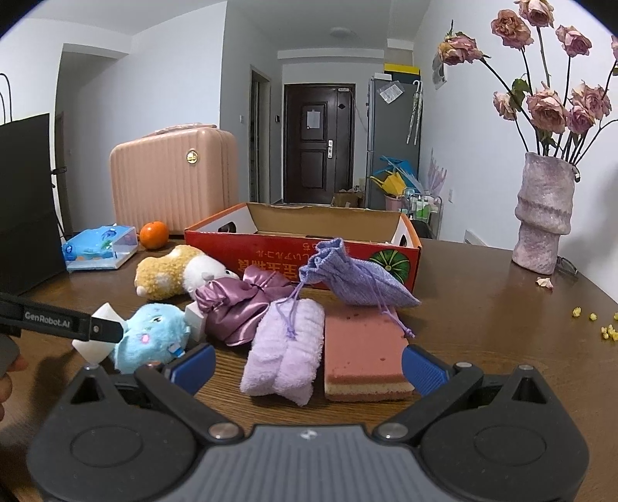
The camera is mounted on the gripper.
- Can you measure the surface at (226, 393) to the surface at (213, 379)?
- 0.8 in
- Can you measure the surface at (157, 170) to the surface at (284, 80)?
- 180.8 in
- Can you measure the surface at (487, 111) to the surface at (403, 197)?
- 43.7 in
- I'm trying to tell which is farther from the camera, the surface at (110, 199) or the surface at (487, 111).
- the surface at (110, 199)
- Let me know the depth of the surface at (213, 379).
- 8.9 in
